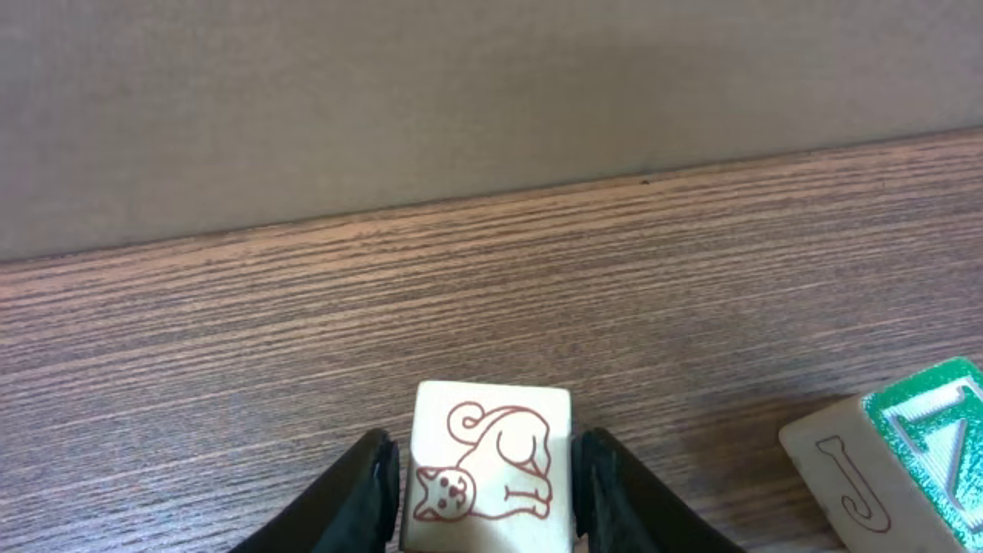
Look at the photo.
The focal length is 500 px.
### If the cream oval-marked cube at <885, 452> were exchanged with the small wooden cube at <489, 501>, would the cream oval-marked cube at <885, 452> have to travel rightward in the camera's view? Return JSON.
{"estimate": "no"}

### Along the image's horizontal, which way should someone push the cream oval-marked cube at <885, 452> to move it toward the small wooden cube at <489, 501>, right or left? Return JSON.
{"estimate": "left"}

